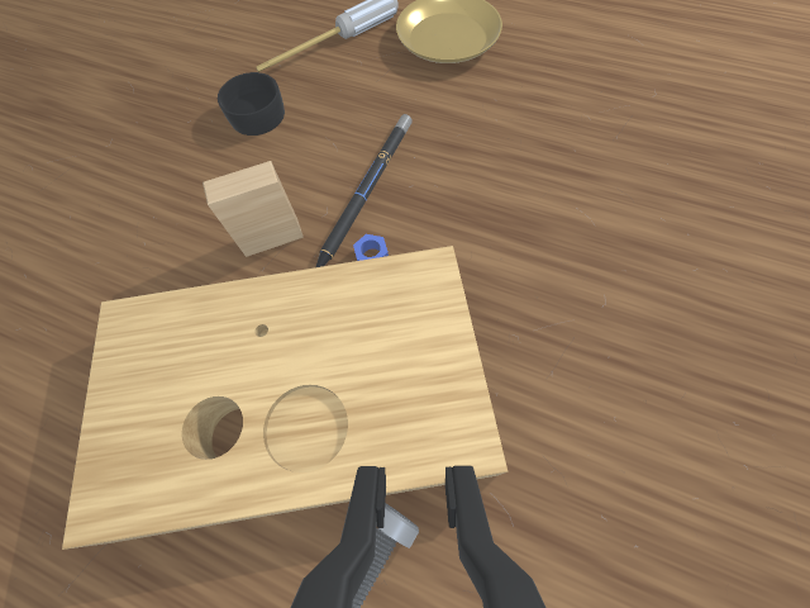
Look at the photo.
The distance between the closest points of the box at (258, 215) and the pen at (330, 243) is 17 mm.
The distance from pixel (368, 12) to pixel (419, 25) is 43 mm.
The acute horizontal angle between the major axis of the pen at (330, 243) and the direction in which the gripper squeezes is 66 deg.
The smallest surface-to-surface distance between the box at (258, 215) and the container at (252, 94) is 84 mm.
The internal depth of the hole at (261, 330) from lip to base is 7 mm.
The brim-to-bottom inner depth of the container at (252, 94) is 15 mm.
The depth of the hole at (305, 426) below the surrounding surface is 5 mm.
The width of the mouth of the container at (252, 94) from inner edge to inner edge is 42 mm.
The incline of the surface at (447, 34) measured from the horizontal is 0 deg.
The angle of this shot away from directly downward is 25 deg.
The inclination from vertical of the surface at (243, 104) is 89 deg.
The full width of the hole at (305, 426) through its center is 39 mm.
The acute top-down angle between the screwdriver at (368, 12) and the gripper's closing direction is 36 deg.
